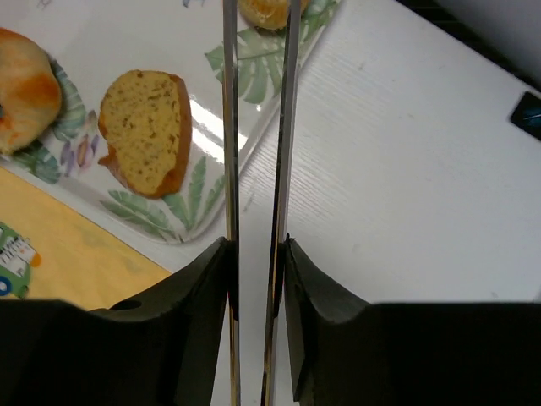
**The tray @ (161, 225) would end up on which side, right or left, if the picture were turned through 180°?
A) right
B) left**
A

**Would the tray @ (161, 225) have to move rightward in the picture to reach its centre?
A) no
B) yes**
B

